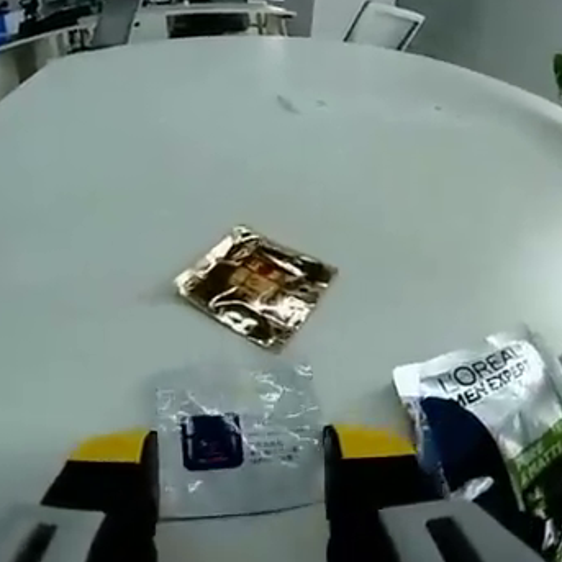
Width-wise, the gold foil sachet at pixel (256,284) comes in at 0.065 m.
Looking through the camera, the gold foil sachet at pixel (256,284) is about 0.178 m away.
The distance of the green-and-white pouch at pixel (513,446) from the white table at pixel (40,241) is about 0.293 m.
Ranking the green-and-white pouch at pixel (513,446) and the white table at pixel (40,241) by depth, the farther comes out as the white table.
